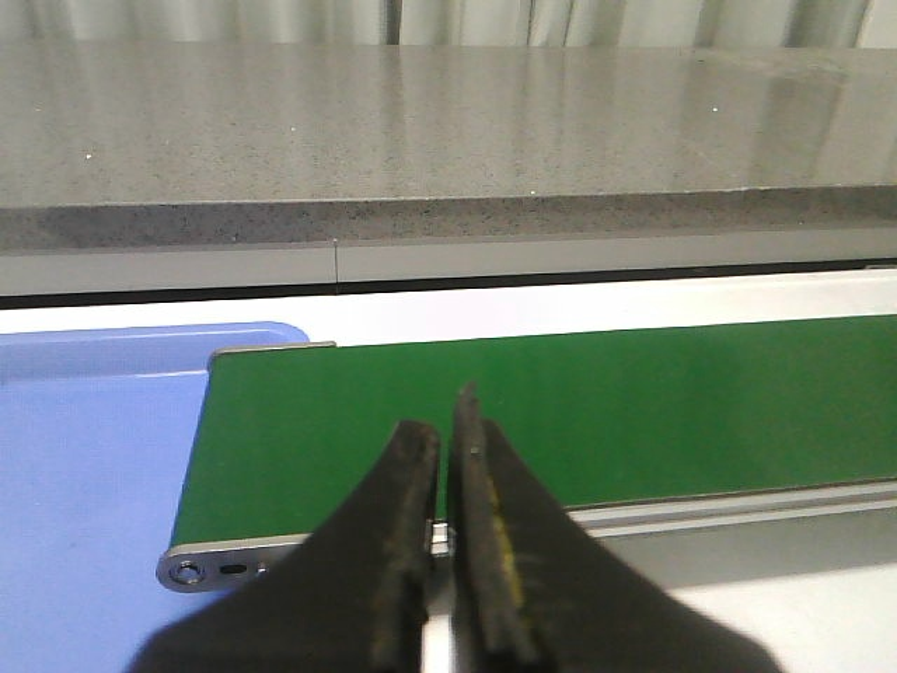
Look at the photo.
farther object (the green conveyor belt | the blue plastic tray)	The blue plastic tray
